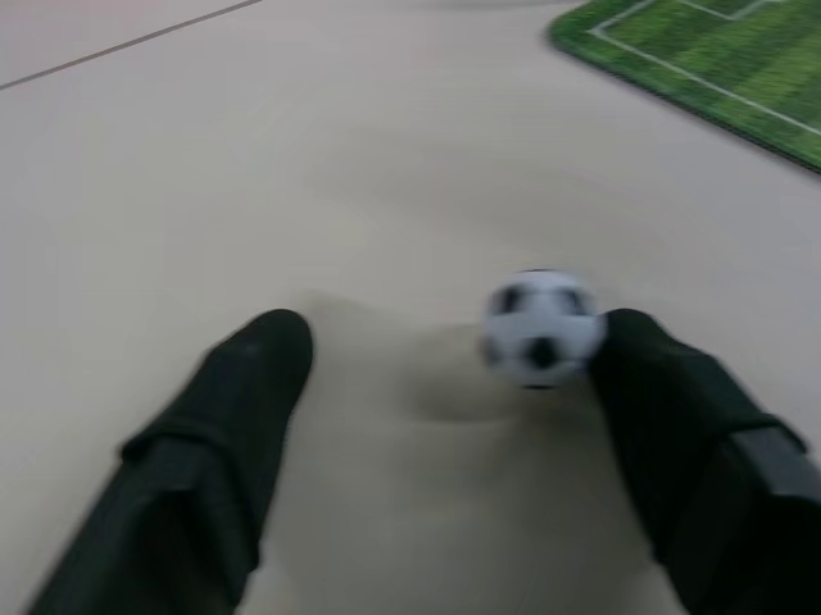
Q: What's the depth to the ball? Give it in meters. Round it.
A: approximately 0.09 meters
Q: check: width of the ball < 0.01 meters? True or false?
A: false
